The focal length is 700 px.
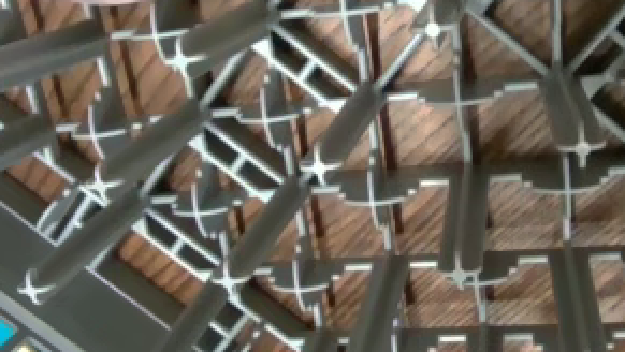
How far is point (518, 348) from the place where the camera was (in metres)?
0.315

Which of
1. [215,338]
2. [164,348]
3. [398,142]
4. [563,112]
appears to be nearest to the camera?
[563,112]

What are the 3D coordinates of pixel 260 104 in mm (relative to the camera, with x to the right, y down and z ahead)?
(-21, -30, 295)

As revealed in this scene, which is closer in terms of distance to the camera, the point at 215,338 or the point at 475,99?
the point at 475,99

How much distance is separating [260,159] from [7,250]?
12.2 centimetres

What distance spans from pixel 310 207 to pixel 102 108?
0.318ft

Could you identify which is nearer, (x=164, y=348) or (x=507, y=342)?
(x=164, y=348)

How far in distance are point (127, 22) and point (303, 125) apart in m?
0.085

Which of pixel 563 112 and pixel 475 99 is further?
pixel 475 99

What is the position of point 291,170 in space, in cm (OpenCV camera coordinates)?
(-0.8, -0.2, 29.8)

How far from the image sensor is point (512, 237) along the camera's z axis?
0.968 ft

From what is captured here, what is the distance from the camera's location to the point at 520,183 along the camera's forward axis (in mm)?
282

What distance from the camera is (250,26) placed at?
0.255 m

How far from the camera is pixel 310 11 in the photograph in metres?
0.271

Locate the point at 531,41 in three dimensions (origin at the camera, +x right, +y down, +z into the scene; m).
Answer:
(0.085, -0.052, 0.260)

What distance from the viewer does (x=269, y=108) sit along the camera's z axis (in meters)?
0.287

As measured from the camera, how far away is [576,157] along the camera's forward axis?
0.272 m

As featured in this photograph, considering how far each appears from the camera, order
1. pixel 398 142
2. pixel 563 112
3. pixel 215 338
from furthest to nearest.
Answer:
pixel 215 338 → pixel 398 142 → pixel 563 112

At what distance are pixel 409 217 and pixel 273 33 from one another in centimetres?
9.8

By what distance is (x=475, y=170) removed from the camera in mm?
282

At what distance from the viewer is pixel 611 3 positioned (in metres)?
0.246

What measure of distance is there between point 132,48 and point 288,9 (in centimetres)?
7.4

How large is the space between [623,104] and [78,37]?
219mm
